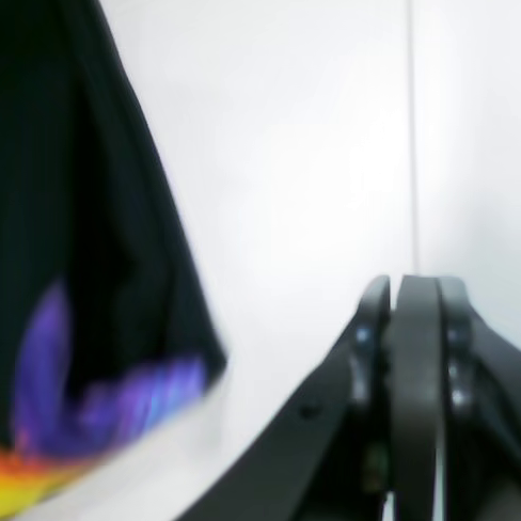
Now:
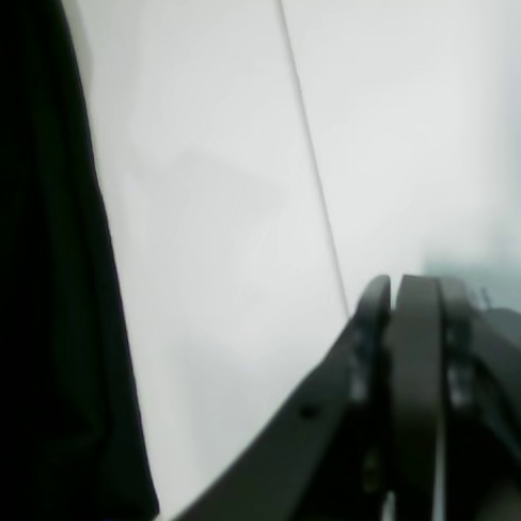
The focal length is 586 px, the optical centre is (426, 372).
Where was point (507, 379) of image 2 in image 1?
on the gripper
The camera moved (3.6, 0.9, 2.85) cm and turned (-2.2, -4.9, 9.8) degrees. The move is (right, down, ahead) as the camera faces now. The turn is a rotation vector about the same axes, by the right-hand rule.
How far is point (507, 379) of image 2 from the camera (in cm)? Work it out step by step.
In image 1: it moves with the camera, so can't triangulate
Depth ~ 9.0 cm
